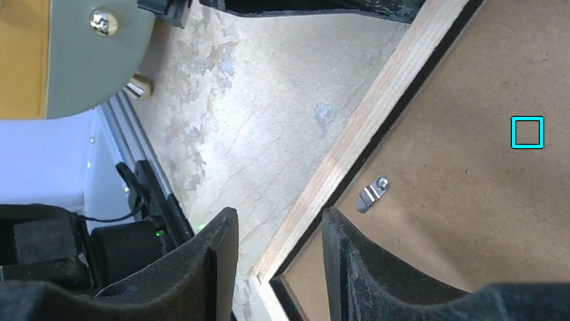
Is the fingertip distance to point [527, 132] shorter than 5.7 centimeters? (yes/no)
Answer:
No.
